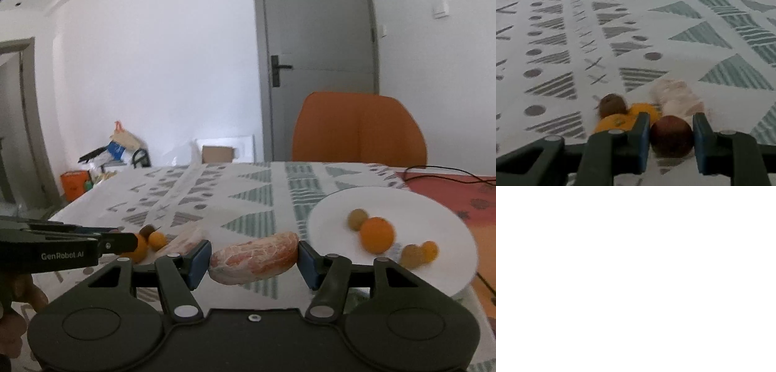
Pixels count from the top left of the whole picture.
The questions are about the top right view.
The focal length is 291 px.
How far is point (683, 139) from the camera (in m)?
0.129
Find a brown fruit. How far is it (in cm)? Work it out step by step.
Position in the image: (611, 105)
Endpoints: (597, 108), (626, 101)
Size in the image = sqrt((626 - 597)^2 + (108 - 101)^2) = 30 px
Actual size ≈ 2.4 cm
Distance = focal length * actual size / size in the image = 291 * 2.4 / 30 = 23.3 cm
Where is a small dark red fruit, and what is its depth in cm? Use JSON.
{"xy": [671, 136], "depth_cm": 12.8}
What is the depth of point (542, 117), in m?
0.221
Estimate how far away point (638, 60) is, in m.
0.302
